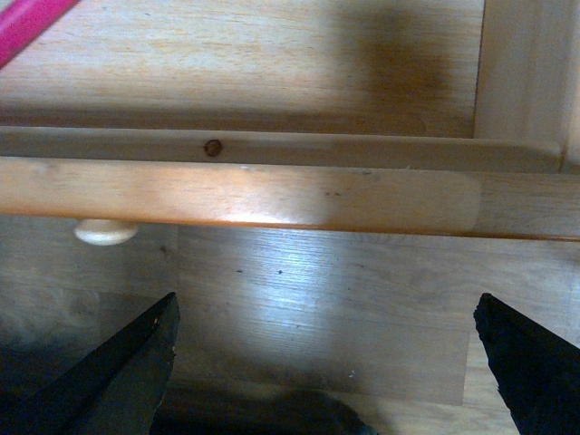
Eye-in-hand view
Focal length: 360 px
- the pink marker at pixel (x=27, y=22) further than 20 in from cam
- no
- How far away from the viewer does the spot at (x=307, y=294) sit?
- 50.5 cm
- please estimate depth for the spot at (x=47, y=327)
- 55.2 cm
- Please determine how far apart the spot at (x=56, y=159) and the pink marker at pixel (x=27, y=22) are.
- 14.4 cm
